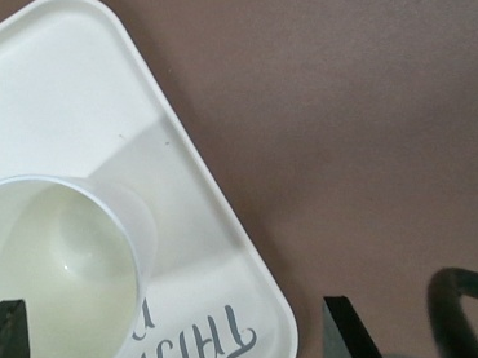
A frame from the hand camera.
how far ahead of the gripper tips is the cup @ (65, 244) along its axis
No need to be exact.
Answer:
Approx. 0.09 meters
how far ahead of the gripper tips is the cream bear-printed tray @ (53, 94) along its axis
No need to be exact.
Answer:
Approx. 0.10 meters
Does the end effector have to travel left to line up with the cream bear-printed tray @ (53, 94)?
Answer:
Yes
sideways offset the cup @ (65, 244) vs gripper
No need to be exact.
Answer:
Left: 0.06 meters
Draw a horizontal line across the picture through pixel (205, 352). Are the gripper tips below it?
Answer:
No
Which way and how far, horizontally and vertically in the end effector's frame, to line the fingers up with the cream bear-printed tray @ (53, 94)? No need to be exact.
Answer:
Left: 0.07 meters, up: 0.06 meters
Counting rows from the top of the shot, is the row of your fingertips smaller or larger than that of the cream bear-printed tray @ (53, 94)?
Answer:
Larger
